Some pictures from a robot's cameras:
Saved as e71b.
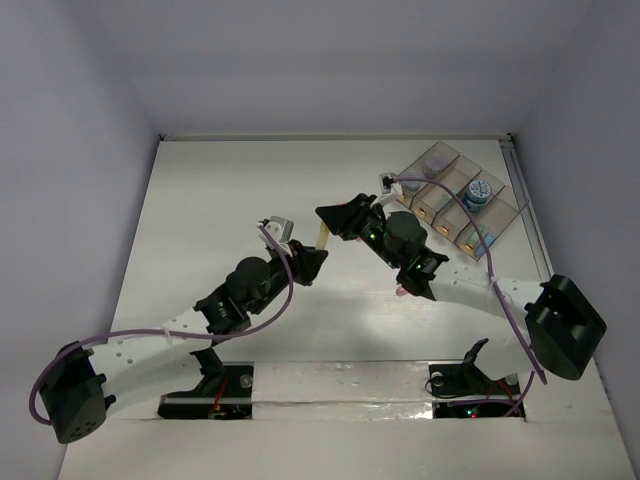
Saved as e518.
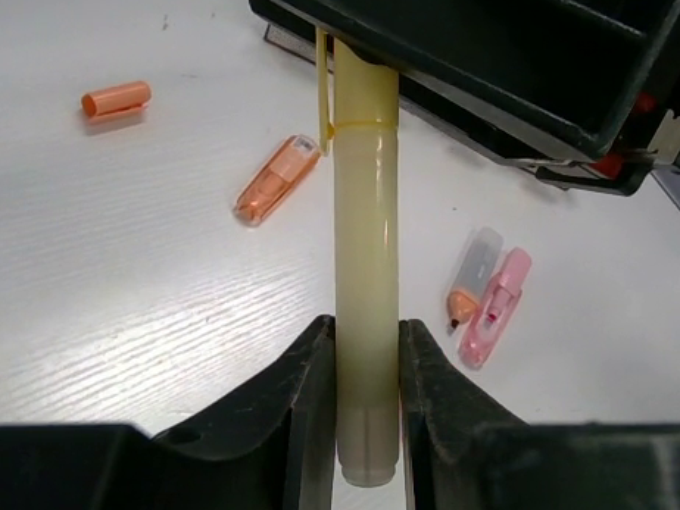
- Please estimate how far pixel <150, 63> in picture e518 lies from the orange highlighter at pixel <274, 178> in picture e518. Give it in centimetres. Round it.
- 13 cm
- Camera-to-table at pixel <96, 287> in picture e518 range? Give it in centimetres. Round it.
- 33 cm
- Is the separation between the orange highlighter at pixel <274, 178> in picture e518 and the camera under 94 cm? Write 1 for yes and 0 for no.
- 1
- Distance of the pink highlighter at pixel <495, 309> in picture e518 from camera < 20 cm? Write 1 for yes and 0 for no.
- 0
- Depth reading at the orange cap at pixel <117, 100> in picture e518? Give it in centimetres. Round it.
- 38 cm
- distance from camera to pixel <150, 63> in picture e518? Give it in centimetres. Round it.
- 43 cm
